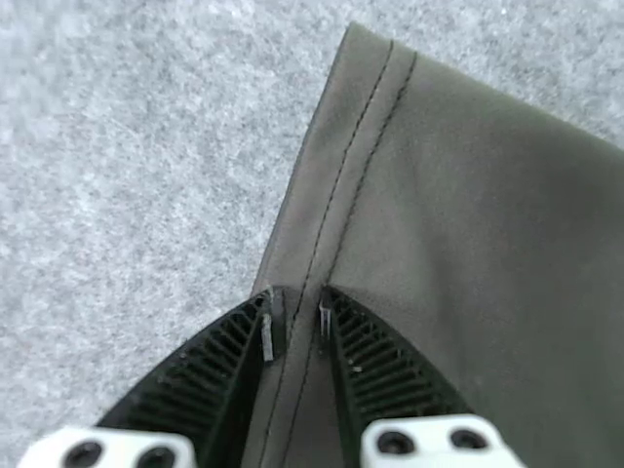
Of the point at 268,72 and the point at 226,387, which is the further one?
the point at 268,72

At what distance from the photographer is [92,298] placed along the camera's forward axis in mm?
126

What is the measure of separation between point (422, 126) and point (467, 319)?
2.14 inches

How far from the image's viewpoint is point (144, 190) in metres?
0.122

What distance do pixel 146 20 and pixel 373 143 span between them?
0.068 metres

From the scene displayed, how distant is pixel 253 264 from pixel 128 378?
0.050 metres

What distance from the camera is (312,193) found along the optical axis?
0.119m

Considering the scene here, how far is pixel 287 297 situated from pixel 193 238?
0.102 ft

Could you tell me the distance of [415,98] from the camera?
11.8cm

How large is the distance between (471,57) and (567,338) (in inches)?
3.23

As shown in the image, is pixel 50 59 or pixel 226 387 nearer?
pixel 226 387

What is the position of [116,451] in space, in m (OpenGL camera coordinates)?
(-0.029, -0.035, -0.069)

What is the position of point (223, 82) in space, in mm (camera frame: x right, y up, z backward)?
(-21, 39, -119)

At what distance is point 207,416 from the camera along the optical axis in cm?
8.3

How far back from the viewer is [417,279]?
12.2 centimetres

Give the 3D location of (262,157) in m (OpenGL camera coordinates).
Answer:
(-0.011, 0.020, -0.122)

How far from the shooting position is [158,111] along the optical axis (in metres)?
0.120

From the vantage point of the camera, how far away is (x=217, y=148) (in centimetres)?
12.1

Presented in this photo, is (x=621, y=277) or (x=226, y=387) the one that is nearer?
(x=226, y=387)

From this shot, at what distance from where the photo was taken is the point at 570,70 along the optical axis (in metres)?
0.121
